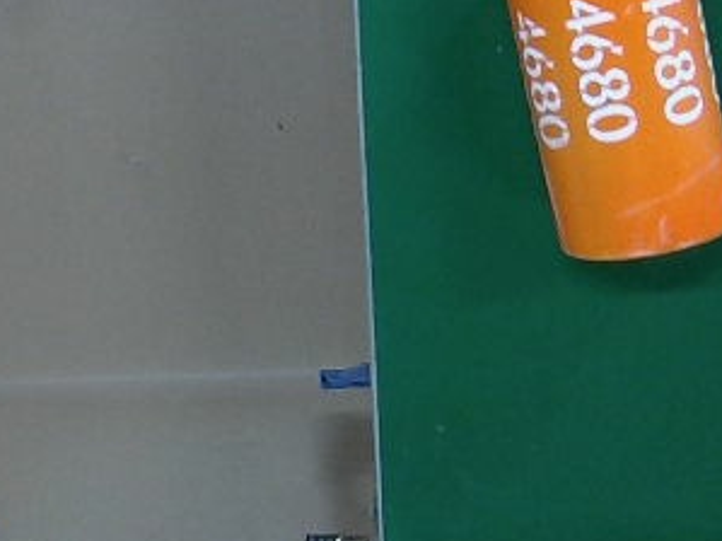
[request] The point at (307, 42) nearer to the lens than the point at (392, 327)?
[reply] no
[request] Tell me how far into the scene the point at (438, 370) sits, measured from the camera. Answer in meters. A rough figure will do. Leave out the unit.
[reply] 0.32
[request] Which of these two is further from the camera: the point at (580, 8), the point at (187, 462)?
[reply] point at (187, 462)
[request] What's the 3D distance the point at (580, 8) to the point at (392, 327)? Answer in meters. A rough figure will do. Leave out the unit.
[reply] 0.10
[request] Is the gap between the camera and the point at (614, 124) smaller than 0.2 m?
[reply] no
[request] From this vantage point, how far off is the point at (525, 146)? Answer in meters. A rough figure will do. Leave out the unit.
[reply] 0.31
[request] Between the point at (525, 146) and the point at (614, 124), what's the distance? Answer in meters. A rough figure will do. Leave out the unit.
[reply] 0.03
